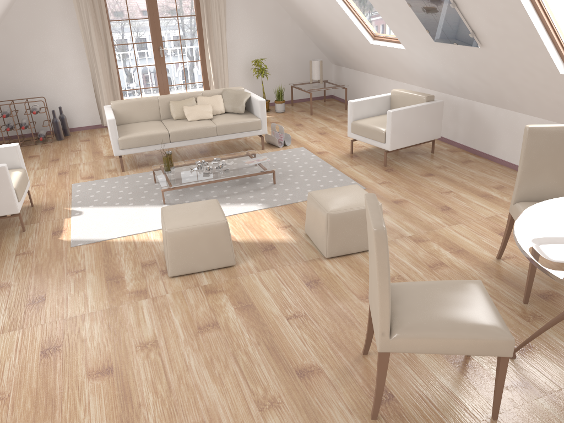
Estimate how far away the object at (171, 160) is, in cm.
515.0
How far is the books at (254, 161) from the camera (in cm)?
529.2
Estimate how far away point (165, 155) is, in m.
4.937
